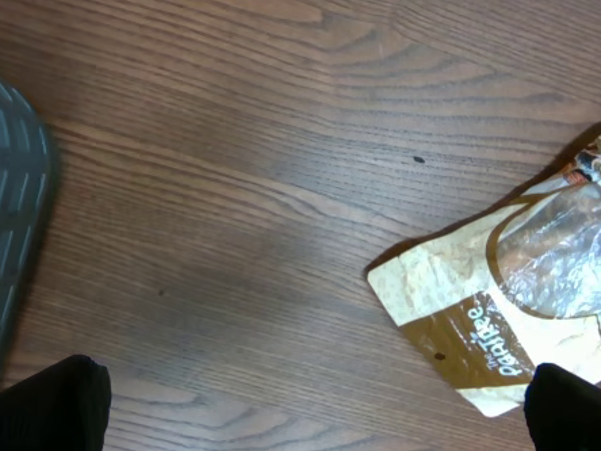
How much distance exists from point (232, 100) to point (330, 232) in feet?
0.376

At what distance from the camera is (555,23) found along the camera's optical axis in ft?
1.043

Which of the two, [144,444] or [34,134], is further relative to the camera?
[144,444]

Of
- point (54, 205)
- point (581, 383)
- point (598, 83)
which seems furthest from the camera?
point (598, 83)

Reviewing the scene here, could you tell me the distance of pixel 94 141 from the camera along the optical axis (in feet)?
0.989

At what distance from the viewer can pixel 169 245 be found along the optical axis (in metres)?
0.310

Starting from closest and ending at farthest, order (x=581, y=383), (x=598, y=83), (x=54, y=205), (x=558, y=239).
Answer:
(x=581, y=383) → (x=558, y=239) → (x=54, y=205) → (x=598, y=83)

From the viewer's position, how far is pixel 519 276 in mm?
278

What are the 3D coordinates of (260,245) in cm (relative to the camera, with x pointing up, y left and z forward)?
(-1.4, 2.8, 31.4)

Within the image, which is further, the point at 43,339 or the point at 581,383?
the point at 43,339

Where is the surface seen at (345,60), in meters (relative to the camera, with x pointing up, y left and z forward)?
(0.116, -0.032, 0.309)

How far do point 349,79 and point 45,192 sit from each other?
8.49 inches

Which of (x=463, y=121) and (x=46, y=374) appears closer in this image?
(x=46, y=374)

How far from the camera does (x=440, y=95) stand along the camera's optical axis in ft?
1.034

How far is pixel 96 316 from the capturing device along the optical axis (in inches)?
12.22

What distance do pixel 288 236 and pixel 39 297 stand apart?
177mm

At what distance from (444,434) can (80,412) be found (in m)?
0.315

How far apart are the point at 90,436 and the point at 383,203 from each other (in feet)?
0.832

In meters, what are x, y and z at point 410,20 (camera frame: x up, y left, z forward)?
(0.146, -0.079, 0.310)

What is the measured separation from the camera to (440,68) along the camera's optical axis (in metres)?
0.314

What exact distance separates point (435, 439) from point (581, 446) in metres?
0.292

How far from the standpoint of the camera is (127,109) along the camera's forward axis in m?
0.301

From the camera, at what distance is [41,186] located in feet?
0.899
